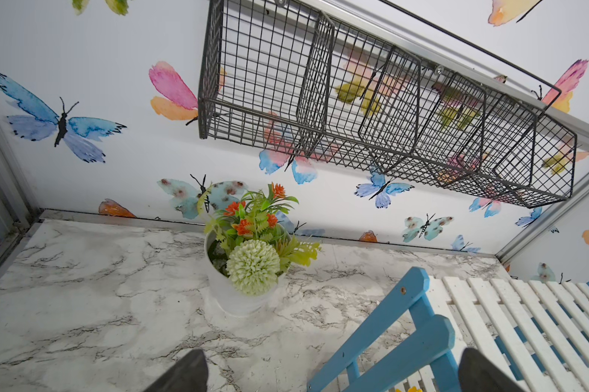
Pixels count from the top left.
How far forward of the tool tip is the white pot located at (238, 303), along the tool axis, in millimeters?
216
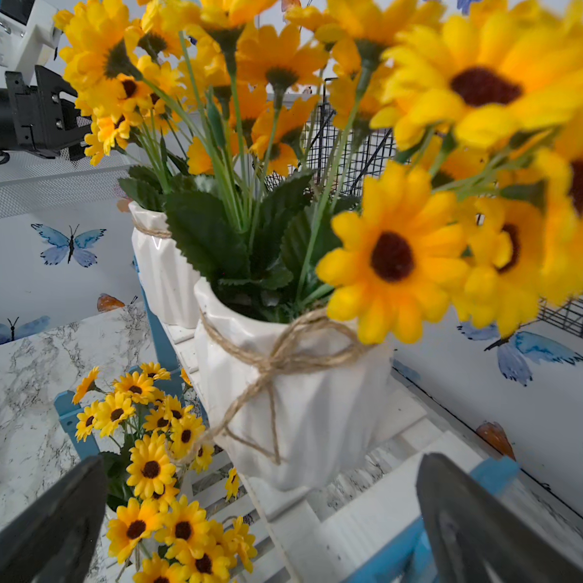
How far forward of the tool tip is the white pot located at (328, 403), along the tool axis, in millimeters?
26
